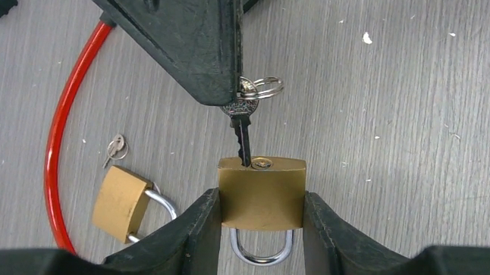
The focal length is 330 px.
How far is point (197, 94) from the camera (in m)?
0.106
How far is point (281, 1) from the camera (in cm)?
30.1
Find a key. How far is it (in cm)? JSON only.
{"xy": [117, 144], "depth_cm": 35.4}
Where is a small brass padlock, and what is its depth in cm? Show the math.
Position in the image: (262, 188)
Edge pixels: (220, 193), (304, 193)
Size in the image = 304 - 220 = 84 px
True size: about 3.5 cm
Depth = focal length * true size / size in the image = 330 * 3.5 / 84 = 13.8 cm
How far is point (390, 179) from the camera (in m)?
0.254
